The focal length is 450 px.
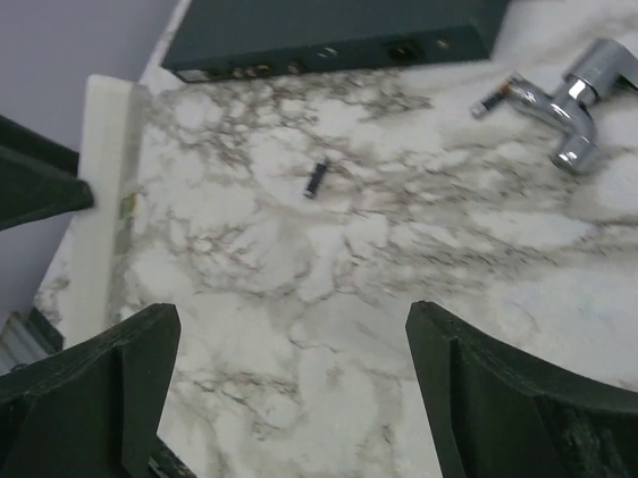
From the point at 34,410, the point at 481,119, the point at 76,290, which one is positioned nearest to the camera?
the point at 34,410

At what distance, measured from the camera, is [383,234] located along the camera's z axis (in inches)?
14.35

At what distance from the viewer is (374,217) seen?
0.375 m

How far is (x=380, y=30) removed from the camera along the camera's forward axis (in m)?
0.383

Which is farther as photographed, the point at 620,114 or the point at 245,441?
the point at 245,441

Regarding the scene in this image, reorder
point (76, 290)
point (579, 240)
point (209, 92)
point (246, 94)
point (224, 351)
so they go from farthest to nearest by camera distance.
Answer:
point (209, 92) → point (246, 94) → point (224, 351) → point (579, 240) → point (76, 290)

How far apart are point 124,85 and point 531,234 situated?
0.846 ft

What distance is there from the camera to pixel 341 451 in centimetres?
31.9

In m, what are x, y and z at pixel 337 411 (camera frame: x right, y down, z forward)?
(0.014, 0.130, 0.332)

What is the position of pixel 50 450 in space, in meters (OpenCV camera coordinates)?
(-0.046, 0.036, 0.074)

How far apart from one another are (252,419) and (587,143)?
12.70 inches

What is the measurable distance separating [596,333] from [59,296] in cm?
66.8

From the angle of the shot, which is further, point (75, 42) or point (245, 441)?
point (75, 42)

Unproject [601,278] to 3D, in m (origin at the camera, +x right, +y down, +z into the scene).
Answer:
(0.169, 0.024, 0.267)

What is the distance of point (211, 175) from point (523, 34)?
1.133 feet

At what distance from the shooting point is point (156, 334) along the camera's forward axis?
124 mm

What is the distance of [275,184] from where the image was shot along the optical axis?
1.503 ft

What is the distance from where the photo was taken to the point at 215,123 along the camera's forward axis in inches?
22.10

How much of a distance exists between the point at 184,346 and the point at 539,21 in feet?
1.410

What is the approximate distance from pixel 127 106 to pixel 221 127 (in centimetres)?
36.1

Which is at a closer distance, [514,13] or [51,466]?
[51,466]

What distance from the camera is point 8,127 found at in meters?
0.222

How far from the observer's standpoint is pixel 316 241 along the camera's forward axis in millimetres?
401
